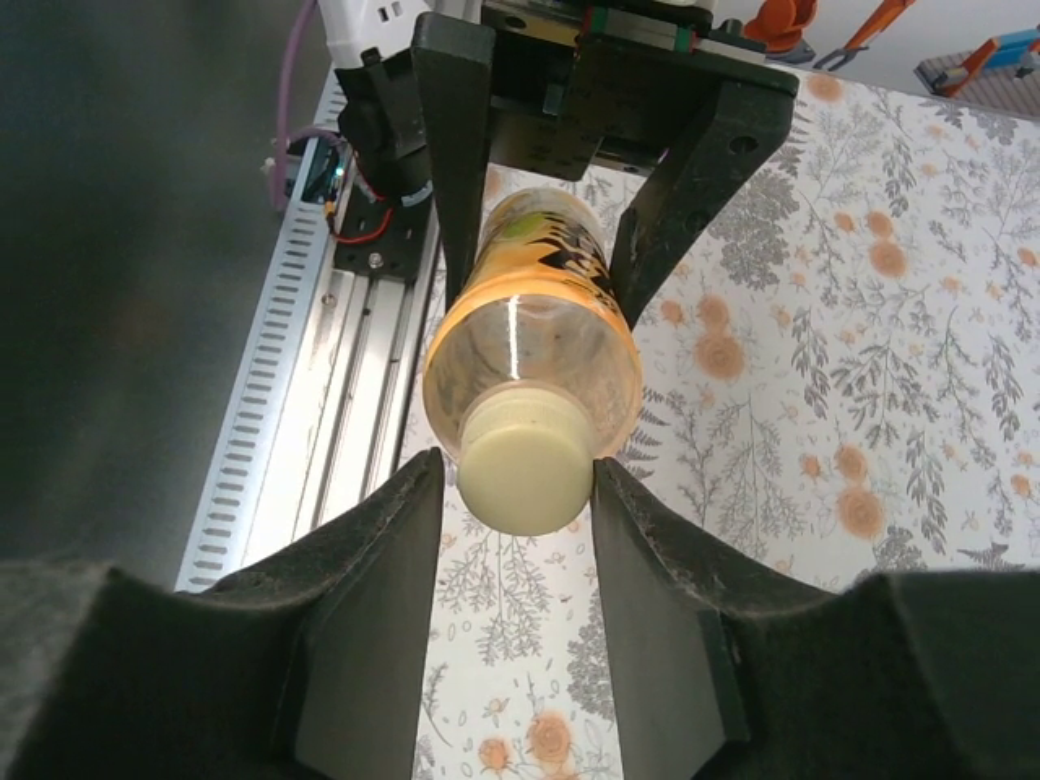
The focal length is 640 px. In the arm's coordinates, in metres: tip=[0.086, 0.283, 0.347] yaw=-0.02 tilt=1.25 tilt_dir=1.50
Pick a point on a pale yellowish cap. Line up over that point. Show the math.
Pale yellowish cap: at (520, 470)
Going straight down, the gripper lands at: (515, 469)
Gap right in the image ≈ -0.001 m
Gap up in the image ≈ -0.003 m
Image right, in the arm's axes = (cos(yaw), sin(yaw)) = (cos(-0.02), sin(-0.02)) = (1.000, -0.020)
Image up, in the arm's axes = (-sin(yaw), cos(yaw)) = (0.020, 1.000)
Move = gap right × image right + gap up × image up = -0.001 × (1.000, -0.020) + (-0.003) × (0.020, 1.000) = (-0.001, -0.003) m
Goal = tip + move = (0.086, 0.283) + (-0.001, -0.003) = (0.085, 0.280) m
Distance to move = √((-0.001)² + (-0.003)²) = 0.003 m
Lined up before moving (within 0.02 m)? 0.003 < 0.02, so yes
